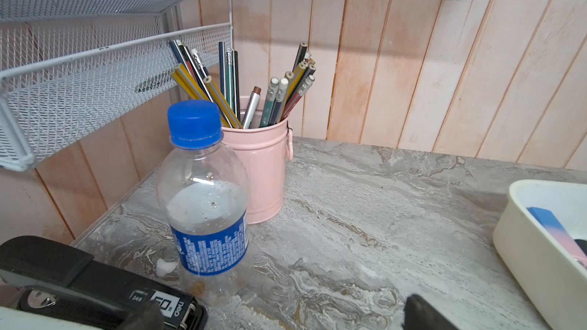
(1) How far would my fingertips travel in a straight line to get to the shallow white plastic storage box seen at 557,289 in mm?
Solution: 241
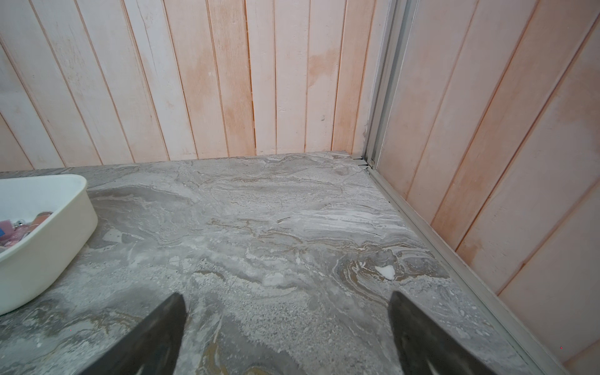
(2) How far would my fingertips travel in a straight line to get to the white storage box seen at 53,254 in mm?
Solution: 283
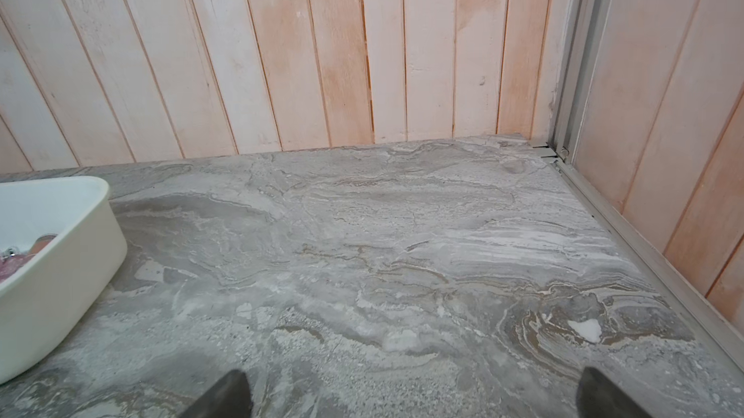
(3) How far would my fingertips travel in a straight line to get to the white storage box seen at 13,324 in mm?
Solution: 277
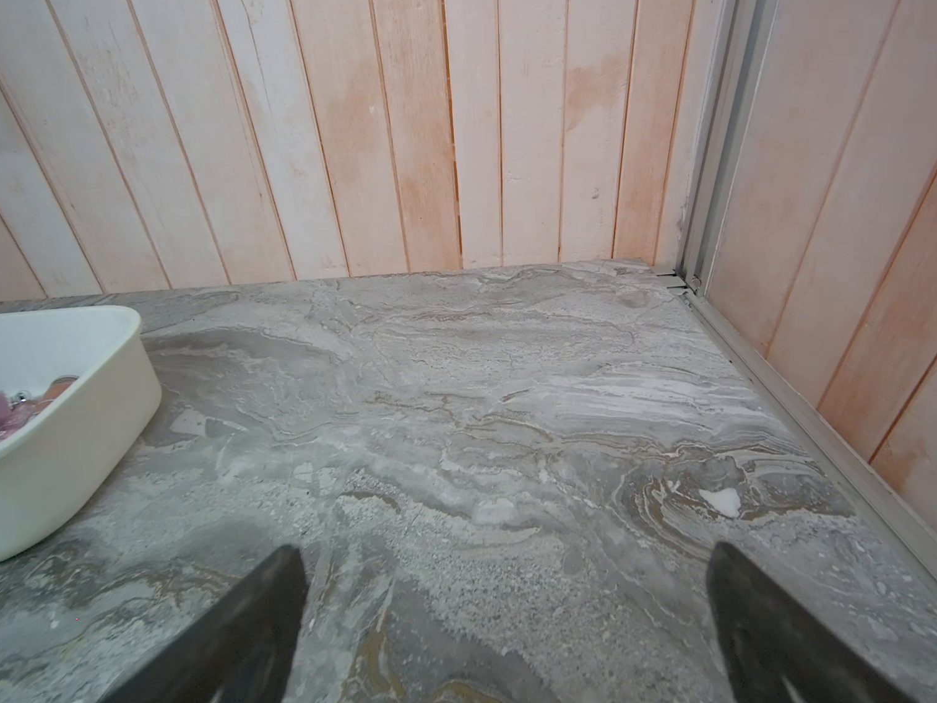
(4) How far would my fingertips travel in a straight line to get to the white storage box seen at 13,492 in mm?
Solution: 276
